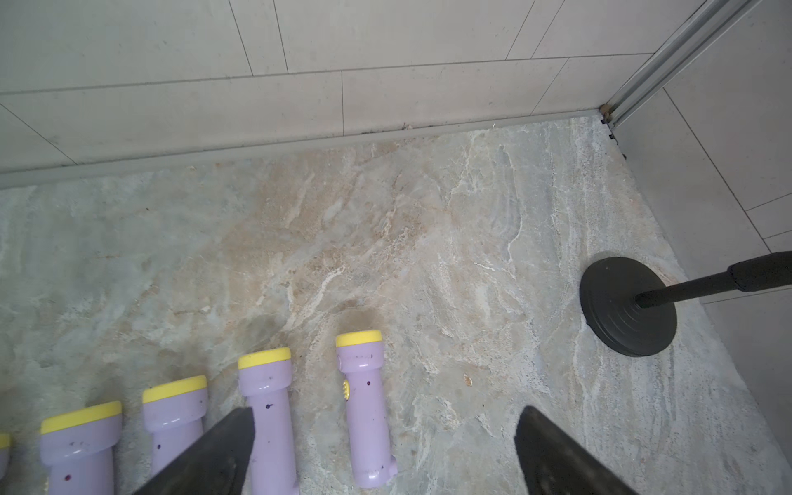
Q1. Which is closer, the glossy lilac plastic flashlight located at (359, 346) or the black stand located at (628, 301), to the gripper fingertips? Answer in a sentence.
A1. Given the glossy lilac plastic flashlight located at (359, 346) and the black stand located at (628, 301), the closer one to the gripper is the glossy lilac plastic flashlight.

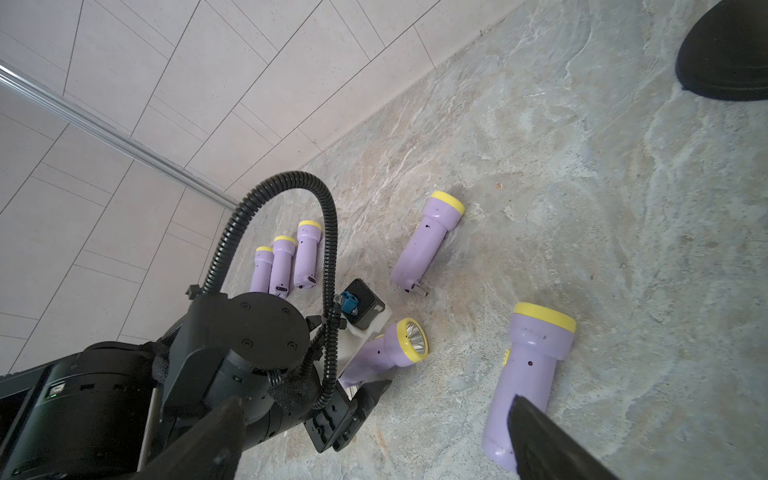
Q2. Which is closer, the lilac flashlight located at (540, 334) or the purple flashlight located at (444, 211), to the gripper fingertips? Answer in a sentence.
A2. Given the lilac flashlight located at (540, 334) and the purple flashlight located at (444, 211), the closer one to the gripper is the lilac flashlight.

